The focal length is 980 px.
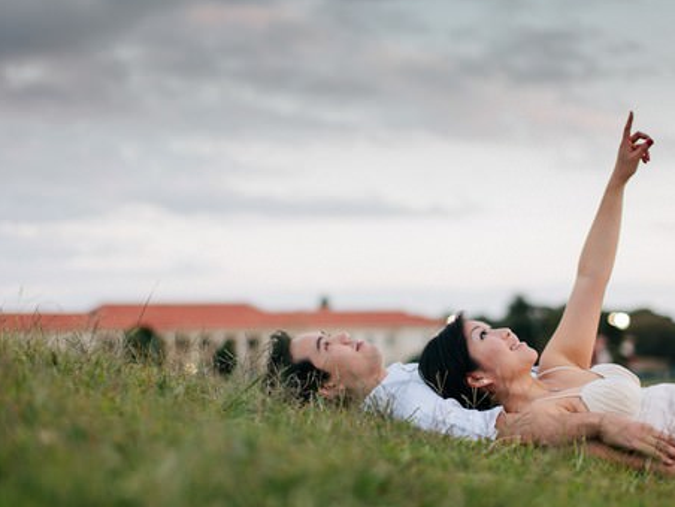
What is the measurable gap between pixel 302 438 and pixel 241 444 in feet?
3.29

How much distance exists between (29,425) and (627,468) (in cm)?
348

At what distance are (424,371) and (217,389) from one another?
1.56m

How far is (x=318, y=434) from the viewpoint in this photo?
470cm

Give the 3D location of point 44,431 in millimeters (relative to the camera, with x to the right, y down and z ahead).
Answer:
(-1071, 650, 3601)

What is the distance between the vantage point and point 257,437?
4090 mm

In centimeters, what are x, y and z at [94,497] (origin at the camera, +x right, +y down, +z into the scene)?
(-75, 75, 304)

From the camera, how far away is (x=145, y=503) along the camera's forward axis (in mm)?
3012

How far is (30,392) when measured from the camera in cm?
419

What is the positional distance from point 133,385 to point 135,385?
3 cm

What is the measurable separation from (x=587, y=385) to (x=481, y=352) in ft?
2.38

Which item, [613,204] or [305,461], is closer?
[305,461]

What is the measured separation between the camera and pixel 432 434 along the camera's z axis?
18.6 feet

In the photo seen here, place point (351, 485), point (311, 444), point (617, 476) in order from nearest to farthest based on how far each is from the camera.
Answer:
point (351, 485) < point (311, 444) < point (617, 476)

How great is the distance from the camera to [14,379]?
4.43 m

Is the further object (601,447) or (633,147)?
(633,147)

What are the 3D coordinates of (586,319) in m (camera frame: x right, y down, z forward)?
(1.79, 0.47, 6.95)

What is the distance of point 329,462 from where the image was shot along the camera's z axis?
3658 mm

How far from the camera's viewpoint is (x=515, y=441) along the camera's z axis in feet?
19.0

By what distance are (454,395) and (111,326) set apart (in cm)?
282

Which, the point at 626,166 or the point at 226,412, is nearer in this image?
the point at 226,412

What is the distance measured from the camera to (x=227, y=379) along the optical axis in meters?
6.31

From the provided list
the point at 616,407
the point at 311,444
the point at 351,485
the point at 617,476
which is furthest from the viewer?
the point at 616,407
